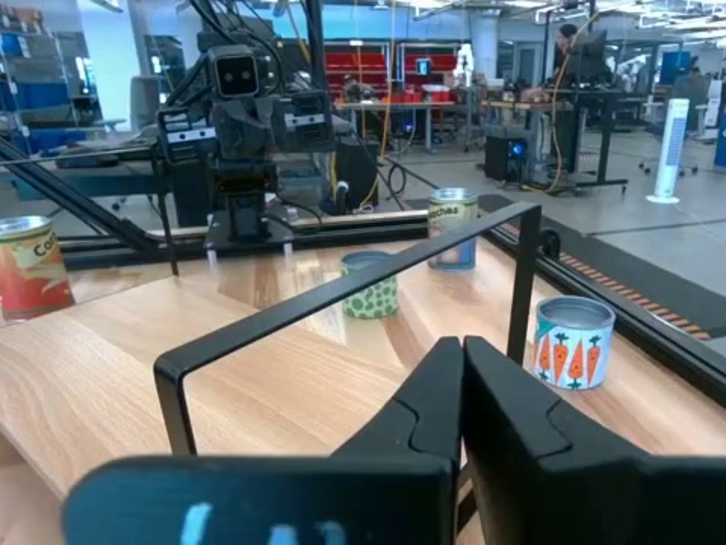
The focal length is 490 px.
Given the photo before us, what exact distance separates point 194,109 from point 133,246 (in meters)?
0.281

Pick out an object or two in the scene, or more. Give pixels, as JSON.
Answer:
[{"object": "shelf bracket", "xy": [318, 294]}]

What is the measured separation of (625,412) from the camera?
0.344 meters

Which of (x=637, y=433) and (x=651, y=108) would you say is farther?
(x=651, y=108)

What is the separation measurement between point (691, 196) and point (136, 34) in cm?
426.3

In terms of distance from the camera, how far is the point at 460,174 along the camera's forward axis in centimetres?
408.9

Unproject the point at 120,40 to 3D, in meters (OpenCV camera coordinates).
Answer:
(-1.517, -1.465, 3.251)

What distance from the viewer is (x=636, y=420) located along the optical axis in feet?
1.099

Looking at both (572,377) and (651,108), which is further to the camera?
(651,108)

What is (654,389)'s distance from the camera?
37.0 centimetres

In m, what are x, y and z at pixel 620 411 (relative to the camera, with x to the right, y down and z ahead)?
(0.192, 0.103, 0.346)

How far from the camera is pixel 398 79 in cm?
410.6

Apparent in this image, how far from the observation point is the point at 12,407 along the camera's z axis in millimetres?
321

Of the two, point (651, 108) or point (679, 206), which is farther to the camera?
point (651, 108)

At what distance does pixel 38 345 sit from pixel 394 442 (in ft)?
1.333

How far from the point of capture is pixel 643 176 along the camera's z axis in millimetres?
4377

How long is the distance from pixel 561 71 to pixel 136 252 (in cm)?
396.9

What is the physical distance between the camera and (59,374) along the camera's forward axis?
1.143ft
